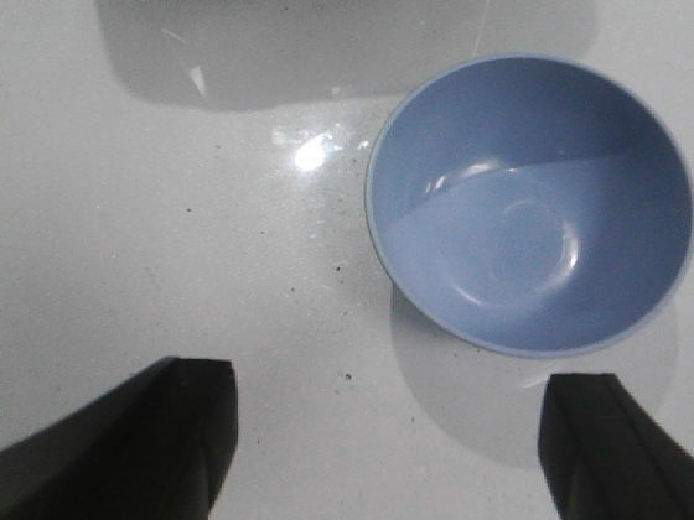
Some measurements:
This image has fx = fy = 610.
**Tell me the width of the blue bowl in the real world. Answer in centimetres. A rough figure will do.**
Around 13 centimetres.

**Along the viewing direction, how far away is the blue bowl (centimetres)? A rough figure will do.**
Around 30 centimetres.

